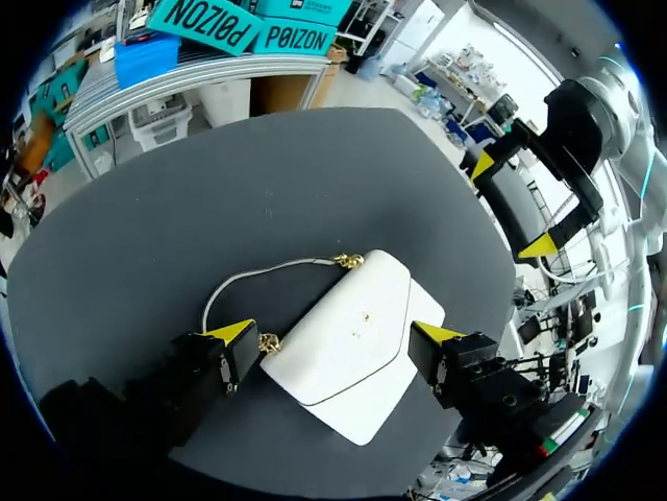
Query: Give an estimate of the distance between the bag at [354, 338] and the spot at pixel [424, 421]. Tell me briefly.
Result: They're about 226 millimetres apart.
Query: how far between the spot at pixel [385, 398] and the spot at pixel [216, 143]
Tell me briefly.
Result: ~424 millimetres
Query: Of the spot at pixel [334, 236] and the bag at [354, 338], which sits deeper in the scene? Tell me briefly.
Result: I think the spot at pixel [334, 236].
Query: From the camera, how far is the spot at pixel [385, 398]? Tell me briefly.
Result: 190 millimetres.
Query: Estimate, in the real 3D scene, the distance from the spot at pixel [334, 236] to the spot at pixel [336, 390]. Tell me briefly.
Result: Around 204 millimetres, point to point.
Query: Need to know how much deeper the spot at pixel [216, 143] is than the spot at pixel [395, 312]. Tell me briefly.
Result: Around 57 millimetres deeper.
